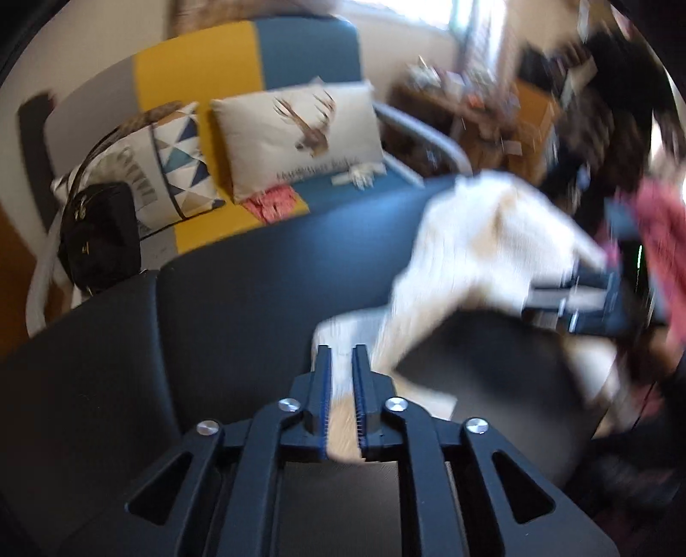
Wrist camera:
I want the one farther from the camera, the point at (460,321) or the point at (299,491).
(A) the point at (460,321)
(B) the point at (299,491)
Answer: (A) the point at (460,321)
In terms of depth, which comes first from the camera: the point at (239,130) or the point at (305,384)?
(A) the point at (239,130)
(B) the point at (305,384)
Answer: (B) the point at (305,384)
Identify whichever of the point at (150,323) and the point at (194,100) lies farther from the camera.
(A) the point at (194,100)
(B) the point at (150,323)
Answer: (A) the point at (194,100)
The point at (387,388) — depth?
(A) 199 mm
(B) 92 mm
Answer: (B) 92 mm
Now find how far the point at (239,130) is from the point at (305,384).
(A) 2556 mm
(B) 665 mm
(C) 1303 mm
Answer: (B) 665 mm
